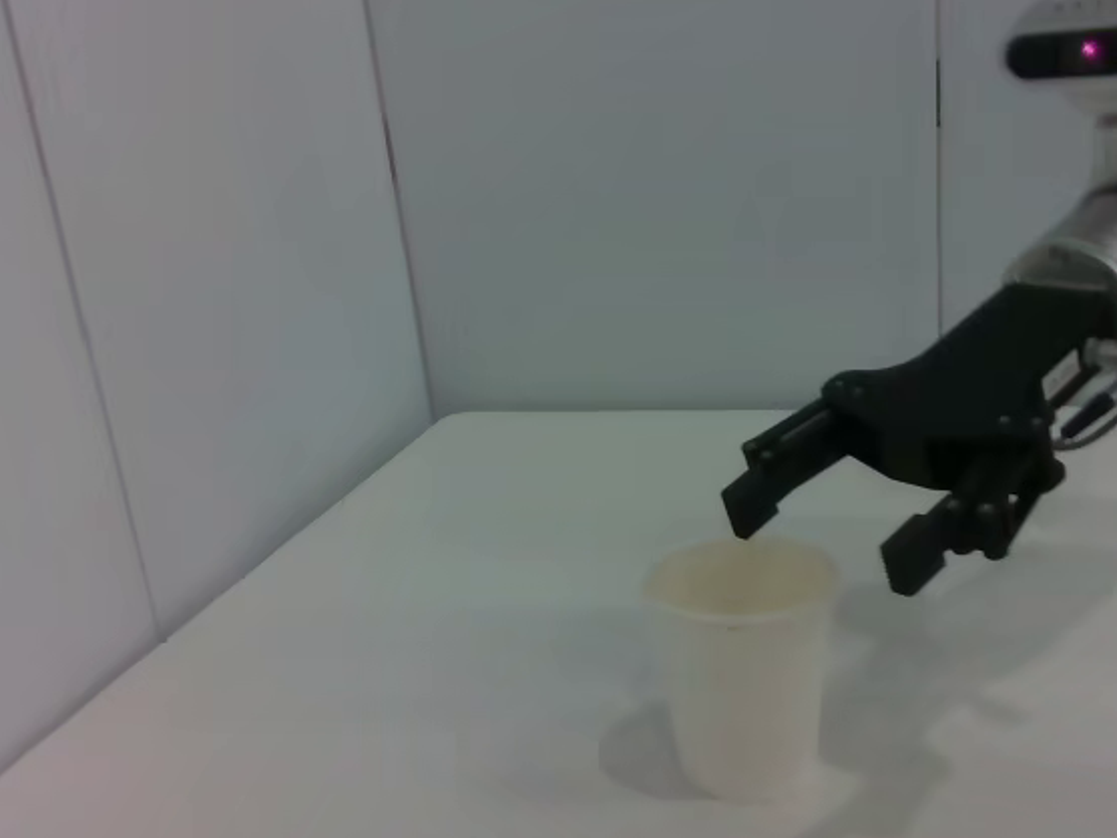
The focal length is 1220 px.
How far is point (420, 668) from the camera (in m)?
0.574
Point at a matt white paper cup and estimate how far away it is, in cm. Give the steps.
Pixel: (744, 664)
Endpoints: (661, 668), (826, 668)
Apparent size = 826 - 661 = 165 px
Physical size ~ 5.9 cm
Depth = focal length * physical size / apparent size = 1220 * 5.9 / 165 = 43.6 cm
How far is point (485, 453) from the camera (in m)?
0.866
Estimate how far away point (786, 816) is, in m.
0.448
